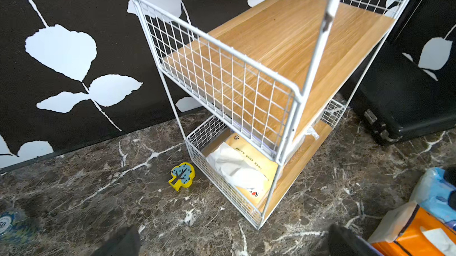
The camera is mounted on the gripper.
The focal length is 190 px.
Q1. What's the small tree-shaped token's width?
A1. 5.6 centimeters

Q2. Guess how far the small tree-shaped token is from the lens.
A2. 39.5 centimeters

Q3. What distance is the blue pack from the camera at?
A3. 34.5 centimeters

